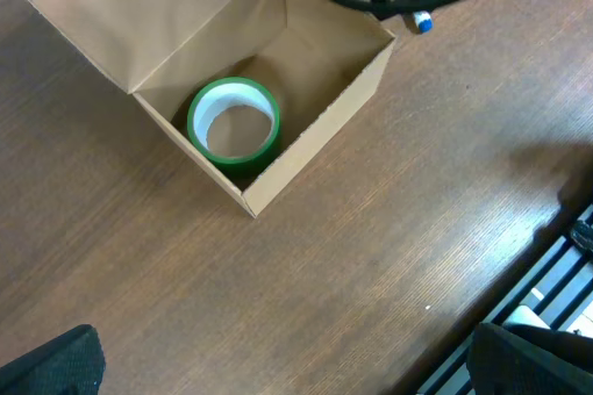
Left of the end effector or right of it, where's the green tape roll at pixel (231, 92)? left
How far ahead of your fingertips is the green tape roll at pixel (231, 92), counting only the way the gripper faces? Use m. 0.326
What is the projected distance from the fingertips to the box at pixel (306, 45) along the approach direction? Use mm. 399
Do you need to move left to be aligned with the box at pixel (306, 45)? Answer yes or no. No
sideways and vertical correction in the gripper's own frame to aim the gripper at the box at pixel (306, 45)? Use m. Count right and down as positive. 0.018, -0.051
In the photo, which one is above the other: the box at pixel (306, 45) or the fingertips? The box at pixel (306, 45)
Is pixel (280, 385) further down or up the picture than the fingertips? Down
